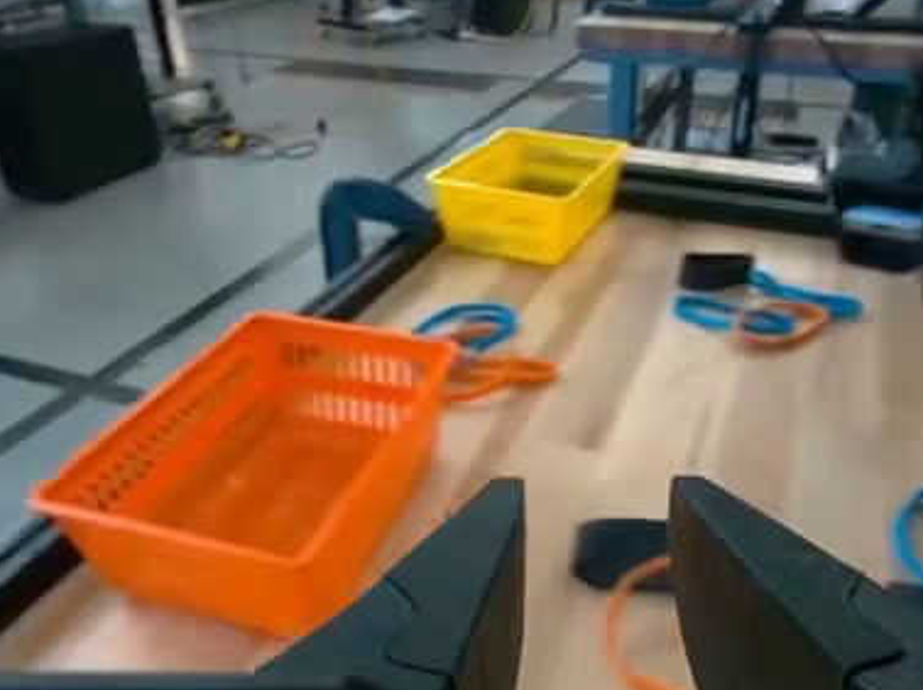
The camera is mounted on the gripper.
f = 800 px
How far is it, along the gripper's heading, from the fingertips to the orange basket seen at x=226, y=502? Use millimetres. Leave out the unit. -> 222
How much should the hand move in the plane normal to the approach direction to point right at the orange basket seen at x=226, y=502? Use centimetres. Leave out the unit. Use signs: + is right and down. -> [-15.1, 12.0]
